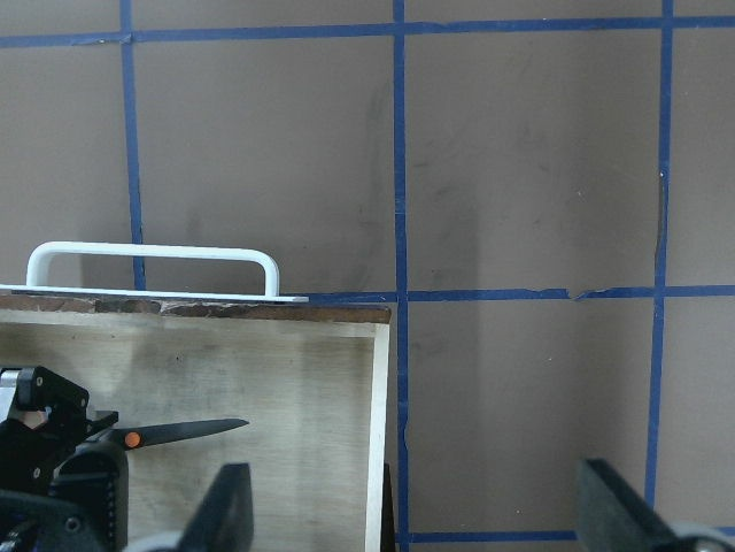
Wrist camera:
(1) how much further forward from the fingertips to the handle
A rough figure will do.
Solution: 19 centimetres.
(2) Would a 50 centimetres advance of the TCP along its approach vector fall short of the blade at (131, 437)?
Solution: Nope.
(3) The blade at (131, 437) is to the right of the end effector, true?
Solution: Nope.
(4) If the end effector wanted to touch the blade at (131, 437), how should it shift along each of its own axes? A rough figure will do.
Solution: Left: 17 centimetres / down: 7 centimetres / forward: 19 centimetres.
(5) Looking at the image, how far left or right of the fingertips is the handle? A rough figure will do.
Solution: Left: 23 centimetres.
